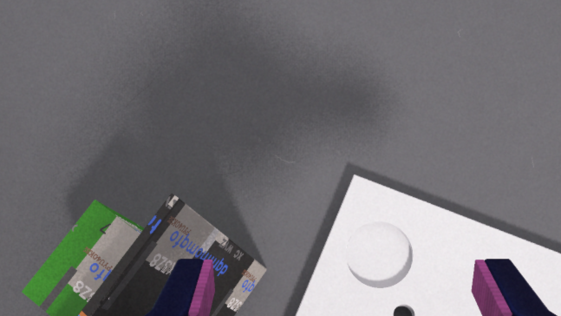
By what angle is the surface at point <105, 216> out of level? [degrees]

0°

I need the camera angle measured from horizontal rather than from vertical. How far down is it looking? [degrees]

71°

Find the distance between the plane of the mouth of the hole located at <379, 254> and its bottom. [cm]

0.5cm

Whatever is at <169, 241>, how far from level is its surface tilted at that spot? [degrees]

77°

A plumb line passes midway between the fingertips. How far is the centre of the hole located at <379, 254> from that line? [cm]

2.6cm

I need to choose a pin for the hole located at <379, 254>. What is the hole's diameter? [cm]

3.0cm

